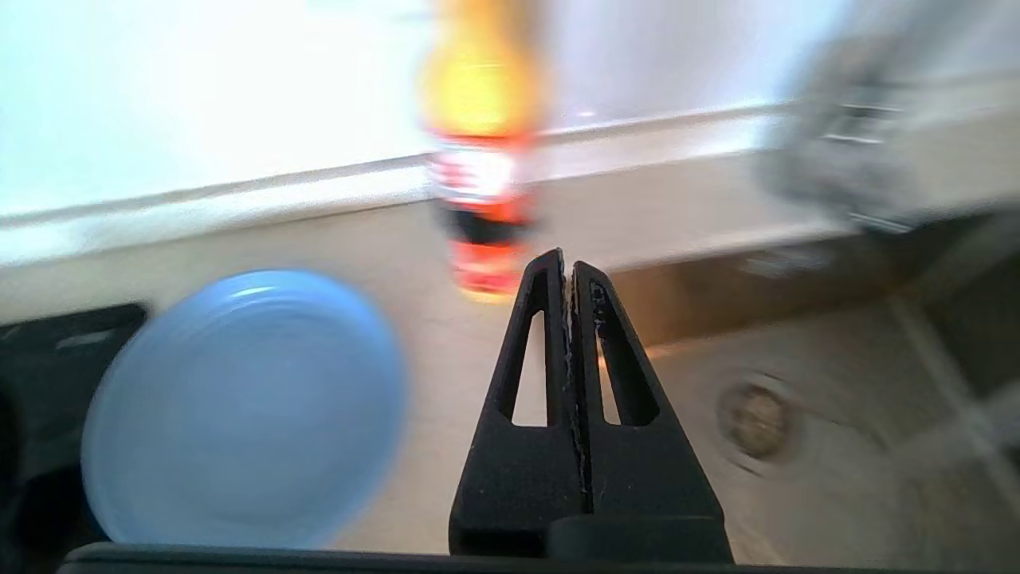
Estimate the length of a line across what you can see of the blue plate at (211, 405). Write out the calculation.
True size ≈ 20.3 cm
Edges: (91, 402), (405, 412)
Apparent size = √((405 - 91)² + (412 - 402)²) = 314 px
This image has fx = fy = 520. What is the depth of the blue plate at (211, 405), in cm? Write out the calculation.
Depth = focal length · true size / apparent size = 520 · 20.3 / 314 = 33.6 cm
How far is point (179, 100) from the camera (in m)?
0.350
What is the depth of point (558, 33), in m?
0.358
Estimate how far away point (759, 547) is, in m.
0.455
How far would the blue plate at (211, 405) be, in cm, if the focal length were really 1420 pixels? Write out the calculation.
Depth = focal length · true size / apparent size = 1420 · 20.3 / 314 = 91.8 cm
